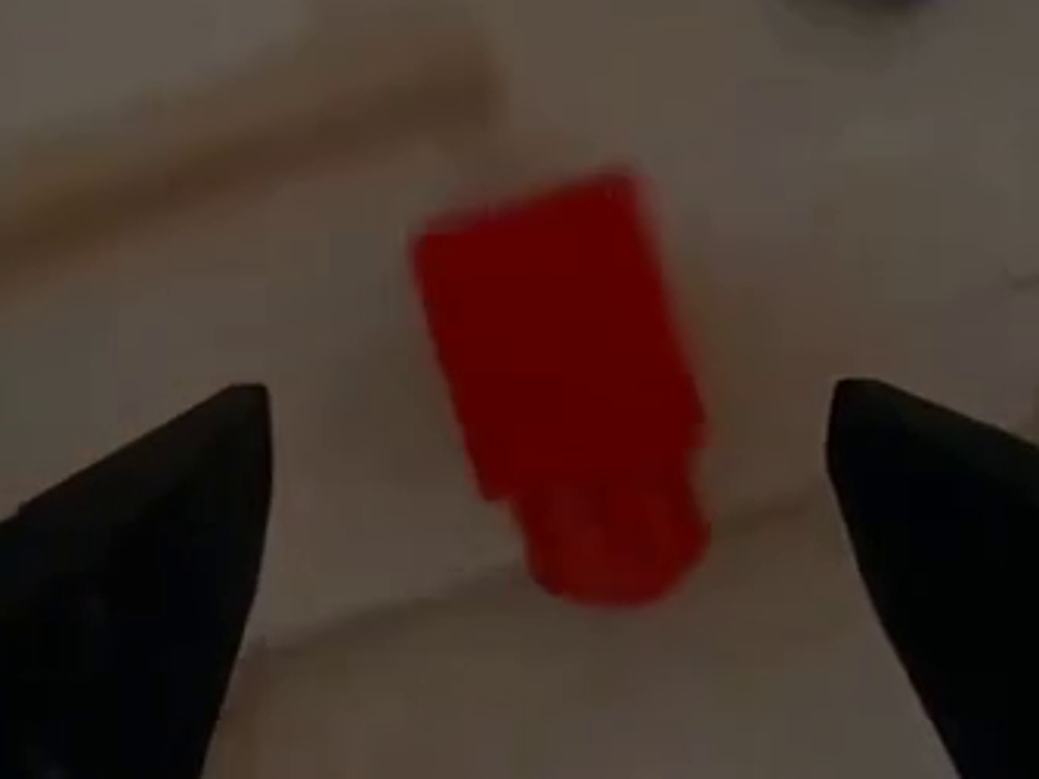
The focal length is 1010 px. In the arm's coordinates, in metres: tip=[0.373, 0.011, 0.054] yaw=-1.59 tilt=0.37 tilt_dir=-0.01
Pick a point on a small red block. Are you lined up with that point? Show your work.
Small red block: pixel (555, 391)
Where the gripper would land: (549, 396)
Offset right in the image ≈ 0.000 m
Offset up in the image ≈ 0.001 m
Image right, in the arm's axes = (cos(yaw), sin(yaw)) = (cos(-1.59), sin(-1.59)) = (-0.019, -1.000)
Image up, in the arm's axes = (-sin(yaw), cos(yaw)) = (1.000, -0.019)
Move = offset right × image right + offset up × image up = 0.000 × (-0.019, -1.000) + 0.001 × (1.000, -0.019) = (0.001, 0.000) m
Goal = tip + move = (0.373, 0.011) + (0.001, 0.000) = (0.374, 0.011) m
Length of the move = √(0.001² + 0.000²) = 0.001 m
Lined up (within 0.02 m)? 0.001 < 0.02, so yes
